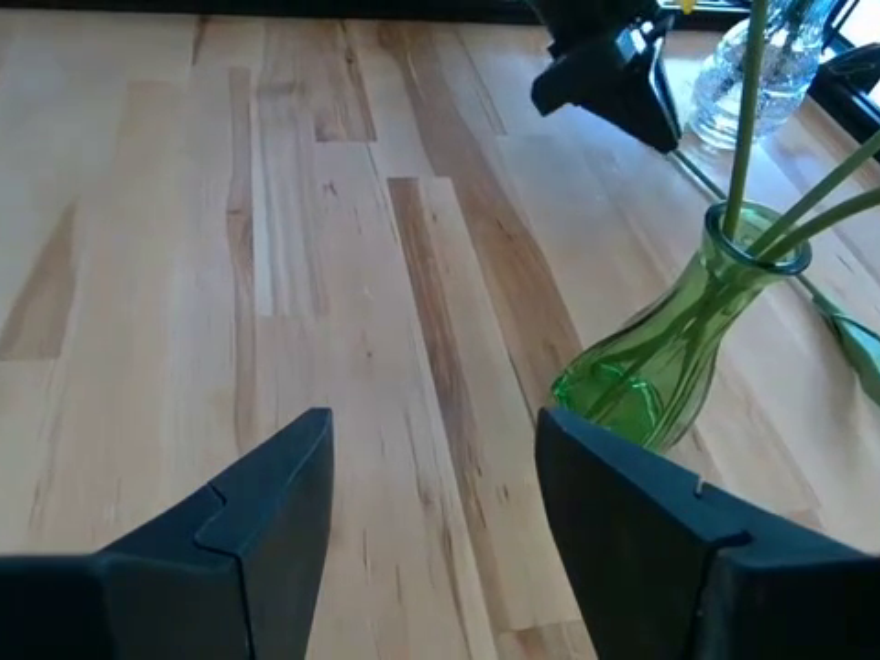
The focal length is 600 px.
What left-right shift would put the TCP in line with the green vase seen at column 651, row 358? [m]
0.099m to the right
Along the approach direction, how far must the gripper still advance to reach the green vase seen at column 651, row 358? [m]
approx. 0.132m
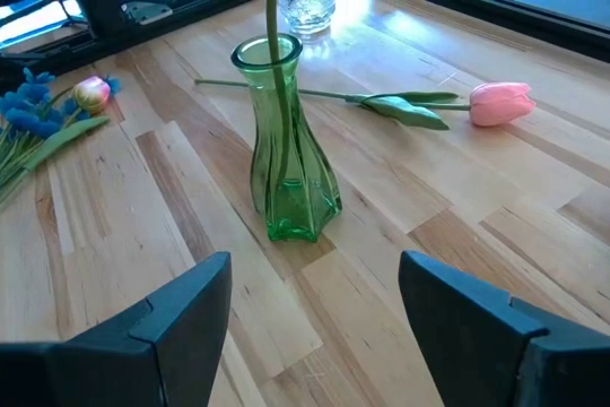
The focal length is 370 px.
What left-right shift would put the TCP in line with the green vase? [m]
0.012m to the left
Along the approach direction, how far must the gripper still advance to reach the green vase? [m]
approx. 0.120m
